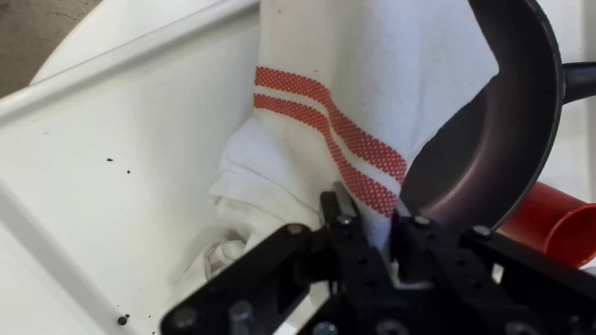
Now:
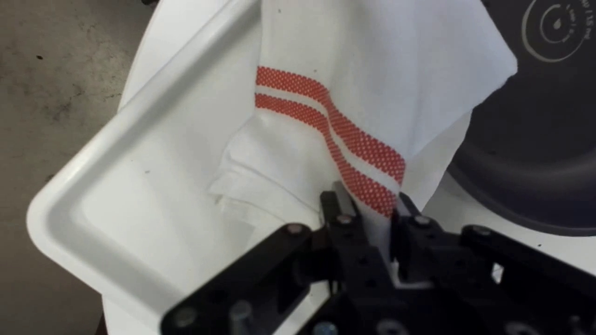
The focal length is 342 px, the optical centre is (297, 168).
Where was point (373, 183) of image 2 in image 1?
moved
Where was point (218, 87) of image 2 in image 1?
[126, 87]
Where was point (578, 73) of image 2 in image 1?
hidden
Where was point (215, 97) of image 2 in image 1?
[121, 93]
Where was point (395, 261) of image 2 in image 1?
on the gripper
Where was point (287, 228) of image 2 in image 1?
on the gripper
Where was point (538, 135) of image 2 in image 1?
hidden
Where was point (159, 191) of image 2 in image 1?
[52, 150]
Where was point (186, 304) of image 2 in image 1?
on the gripper
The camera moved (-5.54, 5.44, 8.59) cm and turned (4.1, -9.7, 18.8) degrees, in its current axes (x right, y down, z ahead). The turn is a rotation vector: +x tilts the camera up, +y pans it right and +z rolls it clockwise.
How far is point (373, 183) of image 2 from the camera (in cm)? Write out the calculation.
Match in image 1: it moved, so can't triangulate
Estimated depth ≈ 14.5 cm
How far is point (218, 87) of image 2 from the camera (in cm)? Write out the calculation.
Match in image 1: (126, 87)
Lens distortion: small
Corrected for the turn = (126, 87) rotated by (-4.1, 9.7, -18.8) degrees = (182, 162)
Shift in y = 162 − 87 = 75 px
Pixels from centre = 162 − 168 = -6 px
Depth = (focal length × move down − pixels from centre × move ahead) ÷ shift = (342 × 5.44 − (-6) × 8.59) ÷ 75 = (1860.48 − (-51.54)) ÷ 75 = 1912.02 ÷ 75 = 25.5 cm
